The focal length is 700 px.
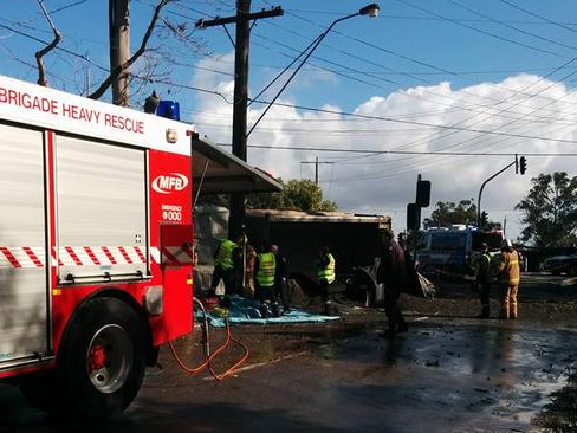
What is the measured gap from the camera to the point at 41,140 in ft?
17.8

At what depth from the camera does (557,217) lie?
71.8m

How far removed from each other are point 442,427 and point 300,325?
6.84 meters

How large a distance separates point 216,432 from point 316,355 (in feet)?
13.2

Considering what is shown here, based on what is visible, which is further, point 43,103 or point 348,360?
point 348,360

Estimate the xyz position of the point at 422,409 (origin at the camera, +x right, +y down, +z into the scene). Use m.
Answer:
(1.29, 1.86, 6.79)

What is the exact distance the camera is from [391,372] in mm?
8638

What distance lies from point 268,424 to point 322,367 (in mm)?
2785

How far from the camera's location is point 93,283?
580 cm

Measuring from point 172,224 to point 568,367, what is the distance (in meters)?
5.73

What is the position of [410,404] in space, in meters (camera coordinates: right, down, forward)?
(1.22, 1.87, 7.01)

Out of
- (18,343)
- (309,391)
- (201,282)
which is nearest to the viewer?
(18,343)

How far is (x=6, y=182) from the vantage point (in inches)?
201

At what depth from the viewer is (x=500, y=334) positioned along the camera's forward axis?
12.2m

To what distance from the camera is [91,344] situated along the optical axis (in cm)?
582

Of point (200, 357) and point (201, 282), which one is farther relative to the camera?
point (201, 282)

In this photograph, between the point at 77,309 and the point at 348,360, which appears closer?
the point at 77,309

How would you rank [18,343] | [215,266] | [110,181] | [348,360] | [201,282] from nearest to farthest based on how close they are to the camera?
1. [18,343]
2. [110,181]
3. [348,360]
4. [215,266]
5. [201,282]

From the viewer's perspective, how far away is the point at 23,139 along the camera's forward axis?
5.28 meters

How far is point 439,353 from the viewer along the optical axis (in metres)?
10.1

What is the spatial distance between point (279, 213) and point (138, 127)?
10692mm

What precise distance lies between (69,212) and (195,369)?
130 inches

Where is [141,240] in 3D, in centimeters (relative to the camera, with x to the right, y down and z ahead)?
(-134, 22, 639)
